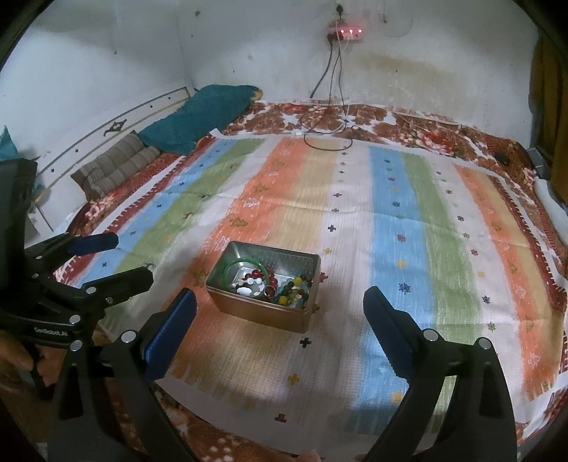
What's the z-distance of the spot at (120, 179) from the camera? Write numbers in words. Sixty-five centimetres.
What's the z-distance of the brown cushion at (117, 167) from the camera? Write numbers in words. Sixty-seven centimetres.
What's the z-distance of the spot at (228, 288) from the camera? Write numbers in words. Thirty-two centimetres.
